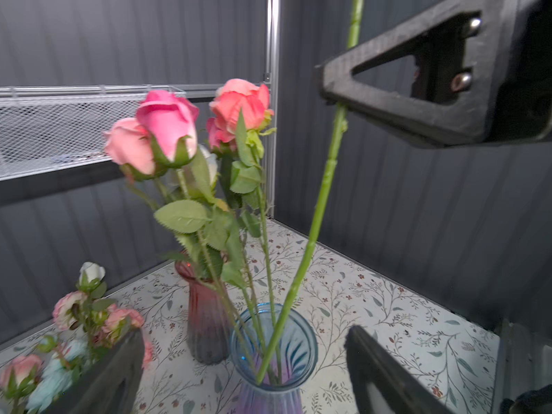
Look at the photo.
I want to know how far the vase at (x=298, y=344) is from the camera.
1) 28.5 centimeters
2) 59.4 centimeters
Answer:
1
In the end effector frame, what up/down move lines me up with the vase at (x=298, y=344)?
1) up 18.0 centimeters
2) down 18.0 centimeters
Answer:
2
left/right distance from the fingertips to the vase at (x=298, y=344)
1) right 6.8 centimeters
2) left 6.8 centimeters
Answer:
1
